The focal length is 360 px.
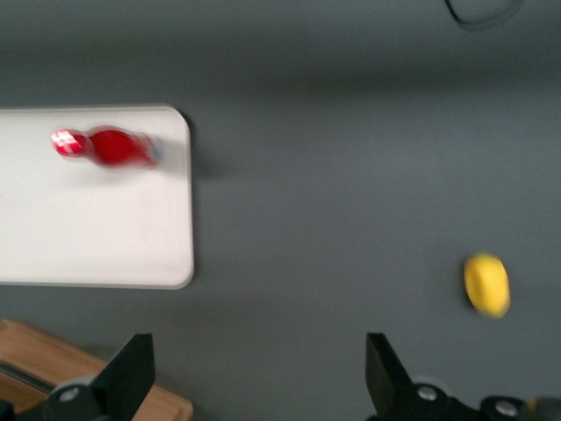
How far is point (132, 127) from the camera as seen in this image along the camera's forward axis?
0.528 metres

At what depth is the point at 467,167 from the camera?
509mm

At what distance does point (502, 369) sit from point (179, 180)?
562mm

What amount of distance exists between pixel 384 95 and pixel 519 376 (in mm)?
465

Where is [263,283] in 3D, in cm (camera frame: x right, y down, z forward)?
(-2.6, 11.1, 54.1)

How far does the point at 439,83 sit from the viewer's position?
0.499m

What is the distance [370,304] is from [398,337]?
0.220 ft

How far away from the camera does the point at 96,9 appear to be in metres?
0.512

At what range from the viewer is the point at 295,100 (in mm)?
511

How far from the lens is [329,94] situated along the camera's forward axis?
0.508 m

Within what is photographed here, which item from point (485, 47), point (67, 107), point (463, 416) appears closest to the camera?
point (463, 416)

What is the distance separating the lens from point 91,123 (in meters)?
0.530

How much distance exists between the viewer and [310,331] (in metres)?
0.546

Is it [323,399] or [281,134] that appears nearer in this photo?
[281,134]

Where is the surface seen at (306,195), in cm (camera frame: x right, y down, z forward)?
(3.7, -2.1, 52.5)

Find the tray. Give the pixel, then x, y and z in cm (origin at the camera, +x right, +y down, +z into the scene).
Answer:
[87, 234], at (-29.7, 3.7, 54.9)

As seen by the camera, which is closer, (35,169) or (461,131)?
(461,131)

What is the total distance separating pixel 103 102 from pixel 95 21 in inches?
4.43
